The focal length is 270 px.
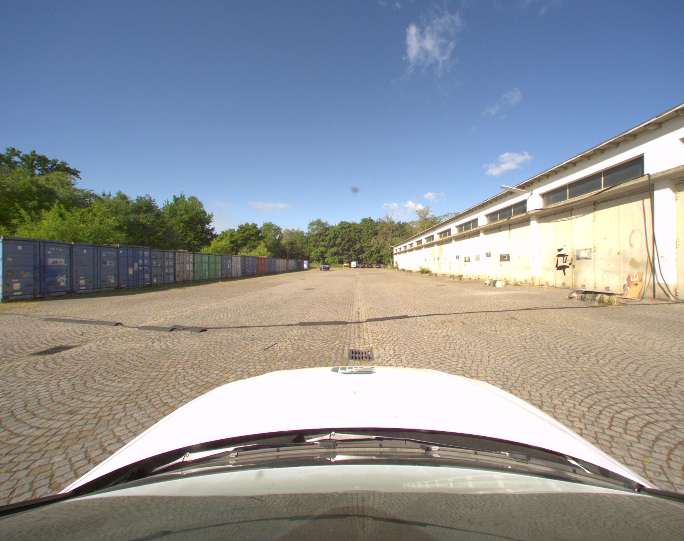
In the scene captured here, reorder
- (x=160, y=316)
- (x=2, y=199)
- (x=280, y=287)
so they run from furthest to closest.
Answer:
1. (x=2, y=199)
2. (x=280, y=287)
3. (x=160, y=316)

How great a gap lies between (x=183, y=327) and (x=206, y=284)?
16125 millimetres

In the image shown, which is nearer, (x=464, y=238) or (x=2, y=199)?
(x=464, y=238)

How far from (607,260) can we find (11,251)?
2340cm

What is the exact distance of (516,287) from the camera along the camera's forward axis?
13305mm

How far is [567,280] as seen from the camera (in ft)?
39.4

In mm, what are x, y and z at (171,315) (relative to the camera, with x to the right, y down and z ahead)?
(-5543, 1443, 8892)

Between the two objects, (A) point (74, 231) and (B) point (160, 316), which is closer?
(B) point (160, 316)

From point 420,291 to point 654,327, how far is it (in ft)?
28.4

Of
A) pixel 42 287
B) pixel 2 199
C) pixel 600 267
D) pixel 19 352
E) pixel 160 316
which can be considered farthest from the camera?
pixel 2 199

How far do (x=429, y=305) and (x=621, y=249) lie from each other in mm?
7431

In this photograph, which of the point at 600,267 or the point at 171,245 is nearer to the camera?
the point at 600,267

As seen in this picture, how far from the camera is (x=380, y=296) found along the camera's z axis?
1222 cm

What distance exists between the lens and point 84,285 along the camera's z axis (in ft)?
45.6

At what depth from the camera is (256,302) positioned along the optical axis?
1083 cm

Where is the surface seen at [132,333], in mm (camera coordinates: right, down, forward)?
(-4988, 1472, 6564)

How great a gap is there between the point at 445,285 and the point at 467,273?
30.3ft

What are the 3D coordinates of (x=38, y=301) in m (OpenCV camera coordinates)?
(-13.01, 1.28, 11.87)

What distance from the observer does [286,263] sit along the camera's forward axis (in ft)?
181

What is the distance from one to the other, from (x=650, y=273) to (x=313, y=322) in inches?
437

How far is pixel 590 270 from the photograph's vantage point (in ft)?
35.5

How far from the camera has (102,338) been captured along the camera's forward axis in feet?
21.0

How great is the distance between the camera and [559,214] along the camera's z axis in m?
12.4
